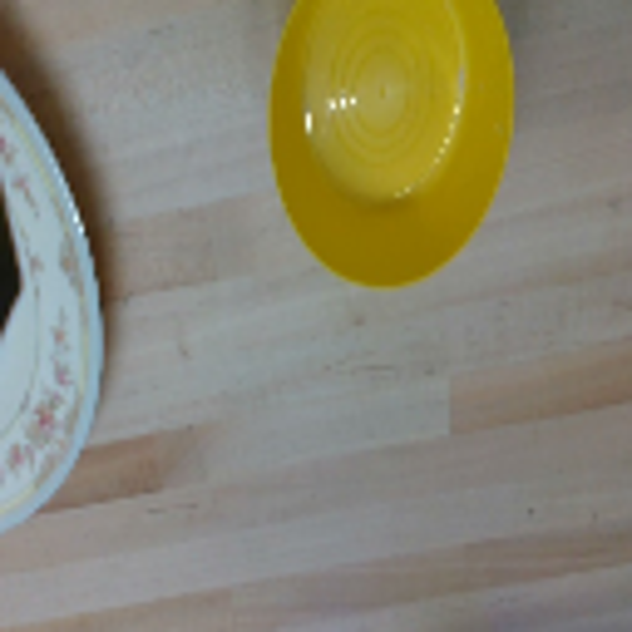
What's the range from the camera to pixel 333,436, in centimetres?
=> 39.7
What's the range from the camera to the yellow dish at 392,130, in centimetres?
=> 32.6
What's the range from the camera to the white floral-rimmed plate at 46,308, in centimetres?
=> 36.2
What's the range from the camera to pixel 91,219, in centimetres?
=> 34.6
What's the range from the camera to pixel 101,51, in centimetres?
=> 31.3
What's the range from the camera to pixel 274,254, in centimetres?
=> 35.3
